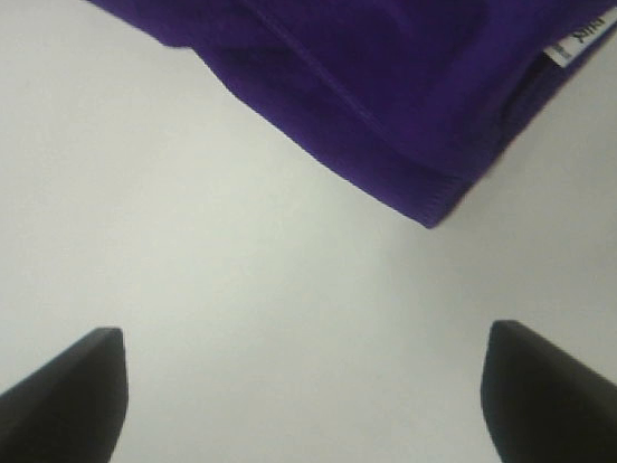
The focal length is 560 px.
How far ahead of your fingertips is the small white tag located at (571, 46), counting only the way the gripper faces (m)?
roughly 0.106 m
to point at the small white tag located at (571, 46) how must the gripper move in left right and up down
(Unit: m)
right: 0.098 m, up: 0.058 m
